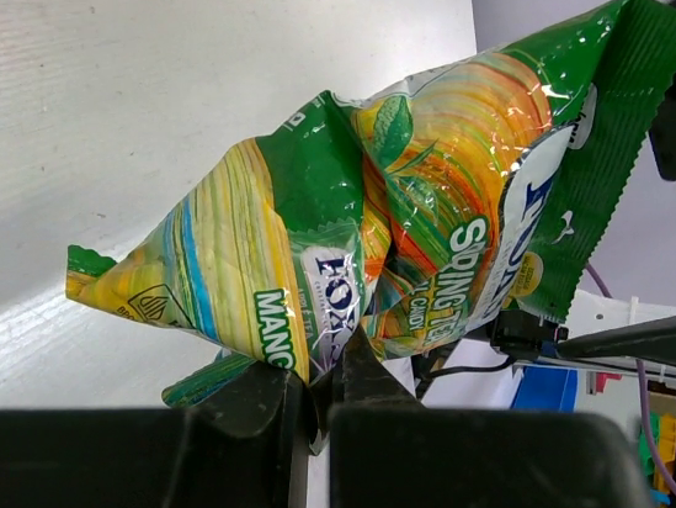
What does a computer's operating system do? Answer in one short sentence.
It manages the computer's hardware and lets other programs run.

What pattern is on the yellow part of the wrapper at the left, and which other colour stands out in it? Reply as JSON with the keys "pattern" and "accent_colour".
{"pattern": "stripes", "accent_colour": "blue"}

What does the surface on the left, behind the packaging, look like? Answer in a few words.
A pale, slightly scuffed white surface

How far is the packet @ (381, 234) from where the picture was taken?
11.1 cm

Give the depth of the spot at pixel (501, 172) relative to the camera.
11.6 cm

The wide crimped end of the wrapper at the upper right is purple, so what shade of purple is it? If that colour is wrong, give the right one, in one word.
Green

